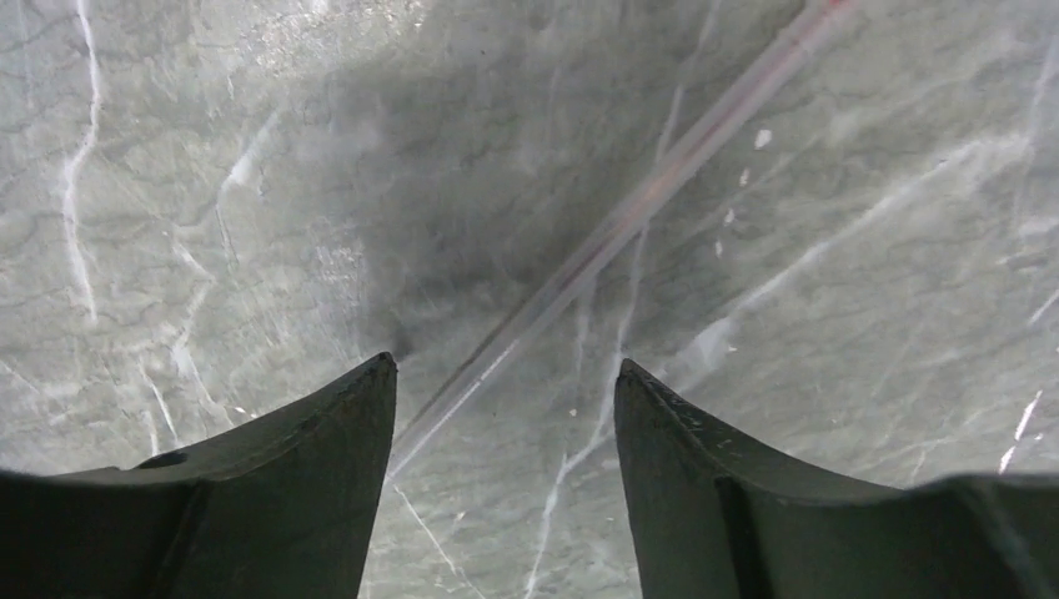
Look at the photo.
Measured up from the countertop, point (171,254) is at 0.0 centimetres.
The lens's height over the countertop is 12.5 centimetres.
